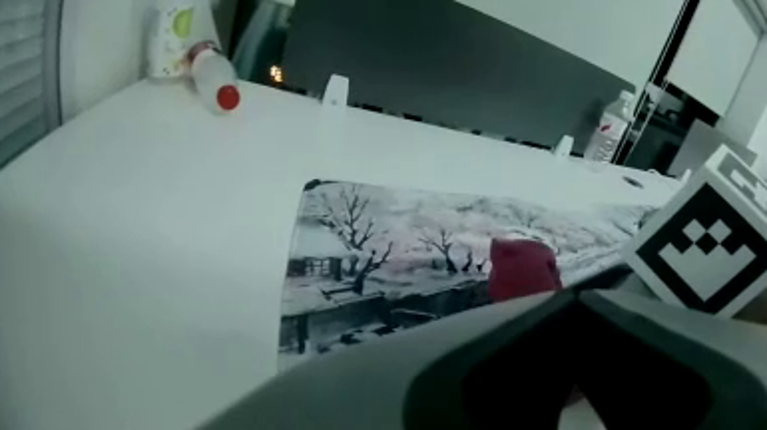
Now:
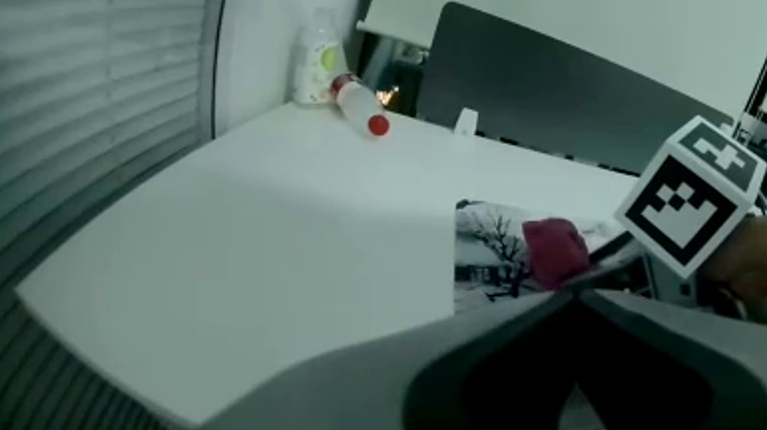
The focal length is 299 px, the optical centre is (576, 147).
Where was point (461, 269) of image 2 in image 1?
[296, 263]
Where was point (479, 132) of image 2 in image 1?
[351, 102]
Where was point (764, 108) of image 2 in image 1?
[668, 78]
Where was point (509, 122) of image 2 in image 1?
[388, 91]
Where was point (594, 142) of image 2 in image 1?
[488, 111]
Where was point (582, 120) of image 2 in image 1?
[471, 87]
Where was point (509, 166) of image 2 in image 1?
[384, 139]
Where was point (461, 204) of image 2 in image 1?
[310, 184]
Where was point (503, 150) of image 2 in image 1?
[381, 123]
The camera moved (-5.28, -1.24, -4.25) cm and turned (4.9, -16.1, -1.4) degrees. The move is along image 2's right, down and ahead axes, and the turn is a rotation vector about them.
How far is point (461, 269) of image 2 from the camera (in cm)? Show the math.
In image 1: (296, 263)
Lens distortion: too large to triangulate
Depth ≈ 27.5 cm
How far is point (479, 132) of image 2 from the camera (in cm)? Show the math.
In image 1: (351, 102)
Lens distortion: too large to triangulate
Depth ≈ 64.9 cm
